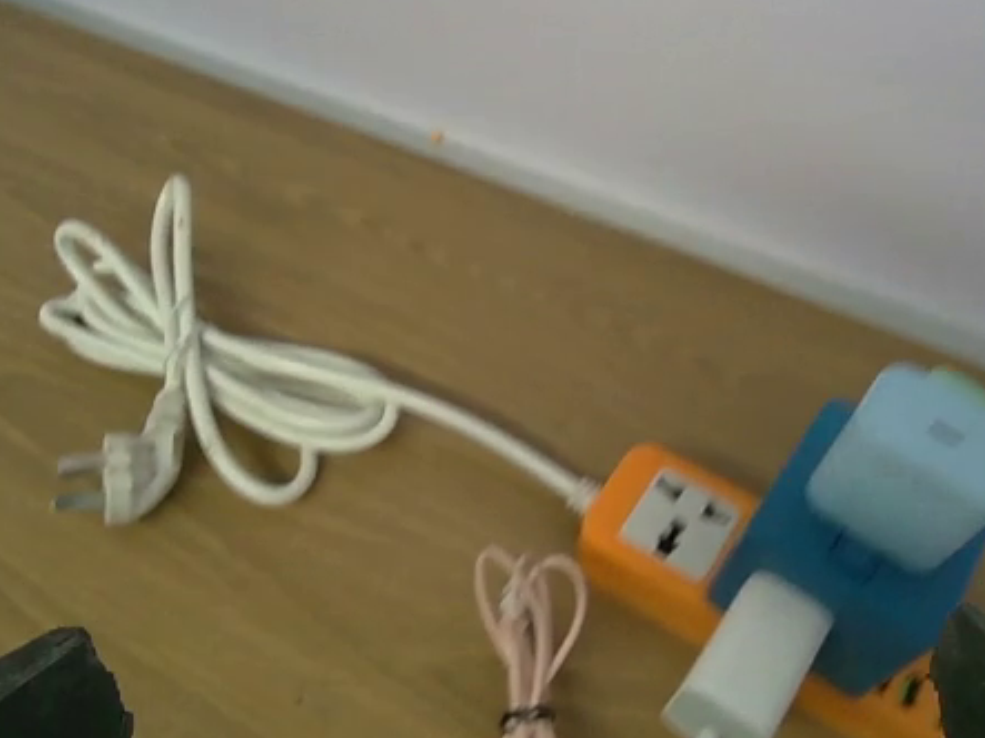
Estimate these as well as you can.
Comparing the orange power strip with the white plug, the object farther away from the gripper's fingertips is the orange power strip.
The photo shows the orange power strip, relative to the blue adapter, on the left.
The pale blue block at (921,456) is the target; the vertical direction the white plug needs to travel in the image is up.
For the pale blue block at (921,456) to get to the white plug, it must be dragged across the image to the left.
